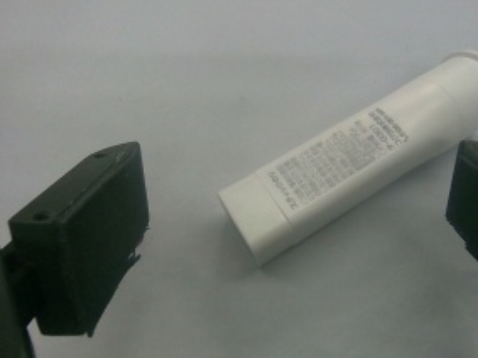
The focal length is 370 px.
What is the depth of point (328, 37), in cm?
14.7
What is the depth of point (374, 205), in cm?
11.4
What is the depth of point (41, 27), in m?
0.151
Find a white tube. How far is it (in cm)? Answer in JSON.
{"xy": [313, 183], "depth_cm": 9.5}
